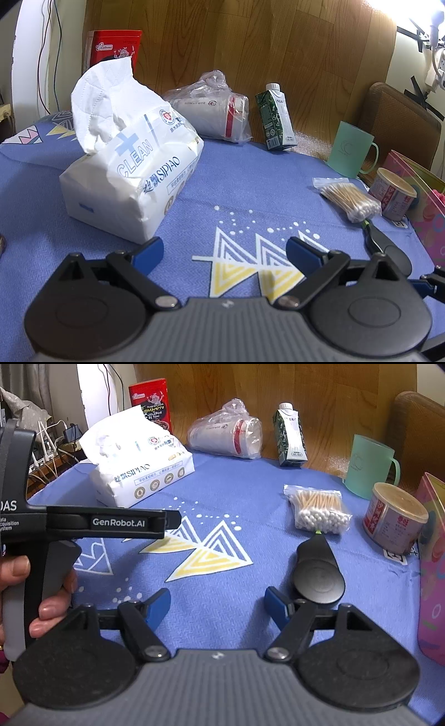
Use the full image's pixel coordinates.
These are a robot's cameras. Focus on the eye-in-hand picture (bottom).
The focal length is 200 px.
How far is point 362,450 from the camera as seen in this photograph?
9.79 inches

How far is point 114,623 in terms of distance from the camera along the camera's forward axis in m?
0.082

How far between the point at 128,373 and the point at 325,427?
0.637 m

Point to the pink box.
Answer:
[433, 559]

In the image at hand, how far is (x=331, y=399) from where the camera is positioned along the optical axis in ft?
0.960

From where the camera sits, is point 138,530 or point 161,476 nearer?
point 138,530

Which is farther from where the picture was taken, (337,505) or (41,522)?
(337,505)

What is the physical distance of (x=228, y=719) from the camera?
0.108 ft

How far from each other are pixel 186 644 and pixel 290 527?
159 millimetres

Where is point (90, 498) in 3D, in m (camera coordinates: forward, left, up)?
(0.304, 0.217, 0.075)

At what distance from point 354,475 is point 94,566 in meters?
0.395

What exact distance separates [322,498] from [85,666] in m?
0.260

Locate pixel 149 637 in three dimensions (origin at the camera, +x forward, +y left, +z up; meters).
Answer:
(0.064, 0.023, -0.033)

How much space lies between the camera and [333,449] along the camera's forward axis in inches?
14.06

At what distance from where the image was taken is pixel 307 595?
137 mm

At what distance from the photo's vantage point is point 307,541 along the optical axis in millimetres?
182

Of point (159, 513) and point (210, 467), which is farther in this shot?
point (210, 467)

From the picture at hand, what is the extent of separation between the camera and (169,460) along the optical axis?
0.284 m
